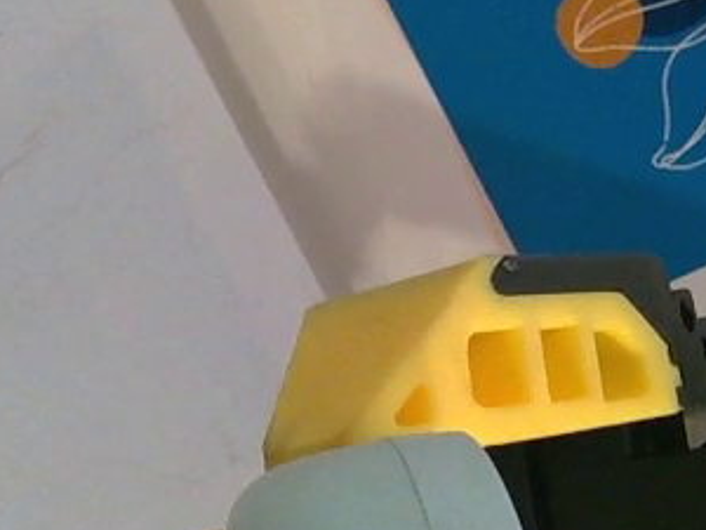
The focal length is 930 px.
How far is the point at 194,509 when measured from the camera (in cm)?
50.1

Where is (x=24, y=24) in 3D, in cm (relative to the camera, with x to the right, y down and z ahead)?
(-19.5, -14.3, 55.5)

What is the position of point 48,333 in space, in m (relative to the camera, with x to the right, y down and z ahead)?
(-0.153, 0.034, 0.472)

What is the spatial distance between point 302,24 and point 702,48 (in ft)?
1.01

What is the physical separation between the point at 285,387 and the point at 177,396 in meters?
0.41

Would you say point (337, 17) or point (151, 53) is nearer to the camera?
point (151, 53)

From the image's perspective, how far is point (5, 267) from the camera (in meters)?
0.47

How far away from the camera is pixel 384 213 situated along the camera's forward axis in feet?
2.46

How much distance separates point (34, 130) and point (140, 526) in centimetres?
22.4

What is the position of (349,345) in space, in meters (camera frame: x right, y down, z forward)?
(0.000, 0.011, 0.130)

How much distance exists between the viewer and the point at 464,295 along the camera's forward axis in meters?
0.13

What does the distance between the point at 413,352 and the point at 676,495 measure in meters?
0.07

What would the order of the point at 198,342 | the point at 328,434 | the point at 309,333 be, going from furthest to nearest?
the point at 198,342 → the point at 309,333 → the point at 328,434

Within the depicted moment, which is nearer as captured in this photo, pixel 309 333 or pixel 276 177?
pixel 309 333

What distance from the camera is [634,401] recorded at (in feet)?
0.45

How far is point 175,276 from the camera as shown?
57.0 cm

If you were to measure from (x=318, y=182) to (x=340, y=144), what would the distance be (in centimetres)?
3.7

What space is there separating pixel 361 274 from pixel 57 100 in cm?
30.4

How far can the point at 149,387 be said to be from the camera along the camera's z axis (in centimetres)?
51.2

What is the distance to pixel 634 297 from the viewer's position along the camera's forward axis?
5.68 inches

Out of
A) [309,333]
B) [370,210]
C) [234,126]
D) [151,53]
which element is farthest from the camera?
[370,210]

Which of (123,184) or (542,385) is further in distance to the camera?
(123,184)

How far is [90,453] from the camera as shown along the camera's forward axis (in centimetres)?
46.1
